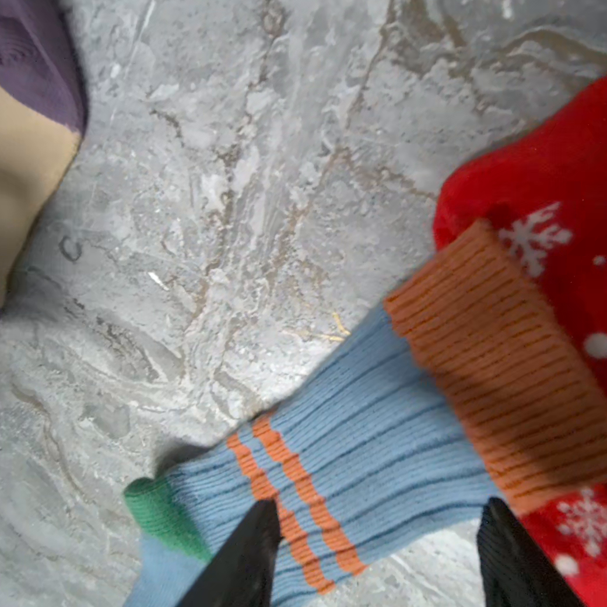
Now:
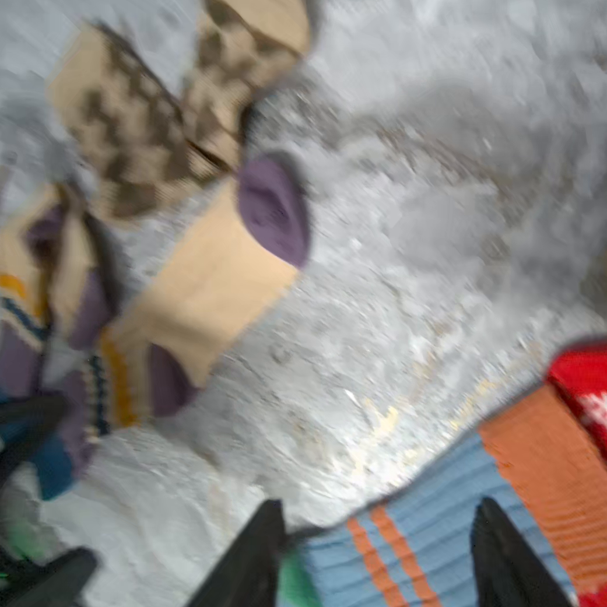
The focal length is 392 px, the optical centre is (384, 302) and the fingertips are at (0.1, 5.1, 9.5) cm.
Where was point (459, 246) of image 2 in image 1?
[231, 29]
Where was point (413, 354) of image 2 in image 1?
[209, 201]
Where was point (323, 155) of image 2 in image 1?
out of view
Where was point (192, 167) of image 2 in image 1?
out of view
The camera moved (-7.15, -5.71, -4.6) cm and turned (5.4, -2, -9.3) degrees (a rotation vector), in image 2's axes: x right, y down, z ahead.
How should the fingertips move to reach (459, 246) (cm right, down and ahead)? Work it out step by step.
Same point in image 1: (231, 29)
Lens distortion: small
Without the rotation = (231, 29) rotated by (-5.4, 2, 9.3) degrees = (295, 65)
Parallax in y = 65 - 246 = -181 px
Pixels from centre = 65 - 302 = -237 px
Depth = (focal length × move down - pixels from centre × move ahead) / parallax = (392 × (-5.71) - (-237) × (-4.6)) / (-181) = (-2238.32 - 1090.2) / (-181) = -3328.52 / (-181) = 18.4 cm
Right of the camera ≈ 3.5 cm
Down from the camera ≈ -2.4 cm
From the fingertips = (right, down, depth) - fingertips = (3.5, -2.4, 18.4) - (0.1, 5.1, 9.5) = (3.4, -7.5, 8.9) cm
If I closed now, would that point be between the fingertips? no
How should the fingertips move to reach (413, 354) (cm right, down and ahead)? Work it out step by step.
Same point in image 1: (209, 201)
Lens distortion: small
Without the rotation = (209, 201) rotated by (-5.4, 2, 9.3) degrees = (244, 216)
Parallax in x = 244 - 413 = -169 px
Pixels from centre = 244 - 384 = -140 px
Depth = (focal length × move right - pixels from centre × move ahead) / parallax = (392 × (-7.15) - (-140) × (-4.6)) / (-169) = (-2802.8 - 644) / (-169) = -3446.8 / (-169) = 20.4 cm
Right of the camera ≈ 1.5 cm
Down from the camera ≈ 2.5 cm
From the fingertips = (right, down, depth) - fingertips = (1.5, 2.5, 20.4) - (0.1, 5.1, 9.5) = (1.4, -2.6, 10.9) cm
If I closed now, would that point be between the fingertips? no
